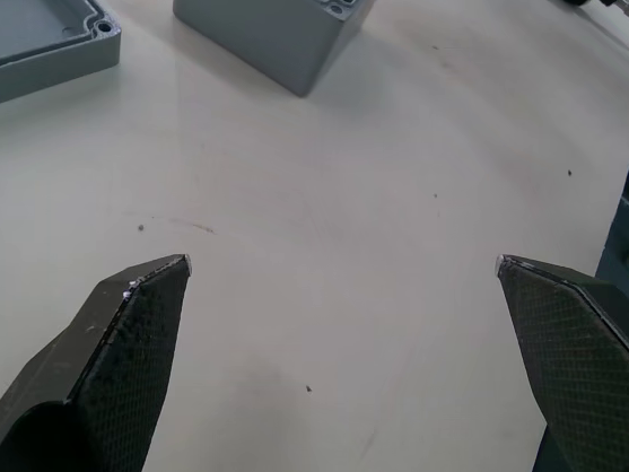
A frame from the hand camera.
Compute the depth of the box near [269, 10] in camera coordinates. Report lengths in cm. About 18 cm
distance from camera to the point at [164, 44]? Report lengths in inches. About 8 in
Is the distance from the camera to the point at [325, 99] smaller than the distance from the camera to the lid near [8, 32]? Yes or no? No
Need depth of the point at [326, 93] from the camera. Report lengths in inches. About 9 in
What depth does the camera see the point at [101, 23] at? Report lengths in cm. About 17 cm
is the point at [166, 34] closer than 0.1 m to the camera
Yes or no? No
